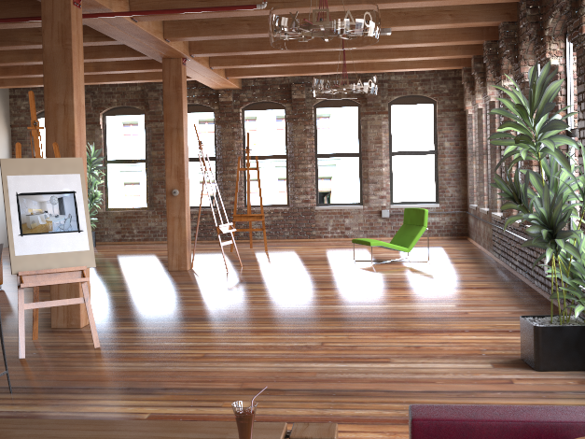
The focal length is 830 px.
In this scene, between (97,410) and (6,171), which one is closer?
(97,410)

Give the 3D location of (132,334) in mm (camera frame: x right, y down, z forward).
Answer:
(-1404, 1012, 7262)

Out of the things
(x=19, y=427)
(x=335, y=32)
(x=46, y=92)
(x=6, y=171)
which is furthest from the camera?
(x=46, y=92)

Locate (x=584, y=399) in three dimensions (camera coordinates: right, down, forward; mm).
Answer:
(1727, 1061, 5011)

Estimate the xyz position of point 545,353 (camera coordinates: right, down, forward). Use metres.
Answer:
(1.70, 0.90, 5.68)

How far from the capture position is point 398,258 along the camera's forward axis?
42.7 feet

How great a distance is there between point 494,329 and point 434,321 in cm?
60

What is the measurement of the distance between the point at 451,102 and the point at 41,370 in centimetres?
1180

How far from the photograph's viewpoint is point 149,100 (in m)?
16.6

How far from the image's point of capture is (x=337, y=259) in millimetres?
13099

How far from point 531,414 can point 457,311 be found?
5476mm

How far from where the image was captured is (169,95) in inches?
467

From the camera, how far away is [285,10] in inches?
221

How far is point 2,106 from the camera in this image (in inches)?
658

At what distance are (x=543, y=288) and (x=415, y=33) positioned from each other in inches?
166

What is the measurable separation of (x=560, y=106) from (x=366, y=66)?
6.41 m

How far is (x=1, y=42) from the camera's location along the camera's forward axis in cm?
1054

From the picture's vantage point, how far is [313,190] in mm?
16640

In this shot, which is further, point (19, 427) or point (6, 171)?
point (6, 171)

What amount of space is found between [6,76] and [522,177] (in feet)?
28.0

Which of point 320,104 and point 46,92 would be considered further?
point 320,104

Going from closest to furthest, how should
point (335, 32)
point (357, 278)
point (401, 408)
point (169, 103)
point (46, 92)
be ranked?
point (401, 408), point (335, 32), point (46, 92), point (357, 278), point (169, 103)

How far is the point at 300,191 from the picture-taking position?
16.6 m
